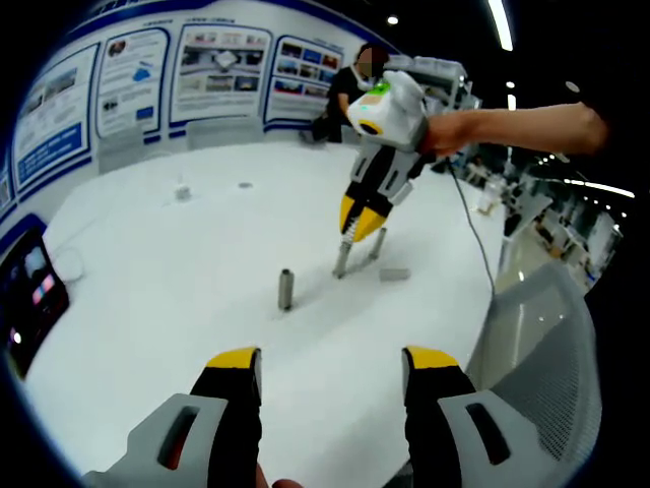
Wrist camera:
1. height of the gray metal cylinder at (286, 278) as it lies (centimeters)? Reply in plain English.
It stands 5.6 cm high.
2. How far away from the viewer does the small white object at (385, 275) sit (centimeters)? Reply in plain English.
32.1 cm from the camera.
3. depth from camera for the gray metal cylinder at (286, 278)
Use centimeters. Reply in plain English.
Looks like 21.6 cm.
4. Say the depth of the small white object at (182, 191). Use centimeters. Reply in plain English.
That's 38.2 cm.
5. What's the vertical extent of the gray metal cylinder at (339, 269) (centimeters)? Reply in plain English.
I'd say 5.5 cm.
